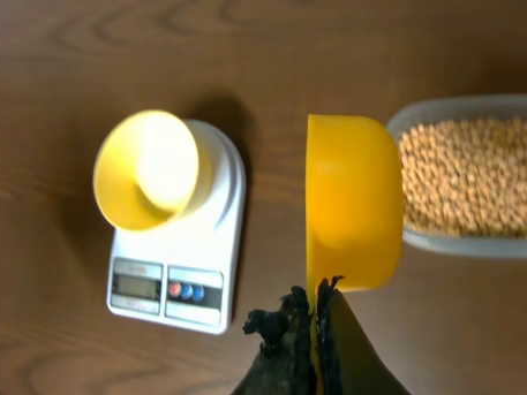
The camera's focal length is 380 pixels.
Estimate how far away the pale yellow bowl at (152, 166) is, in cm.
38.3
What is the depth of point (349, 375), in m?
0.061
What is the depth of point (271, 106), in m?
0.426
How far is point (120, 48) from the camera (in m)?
0.513
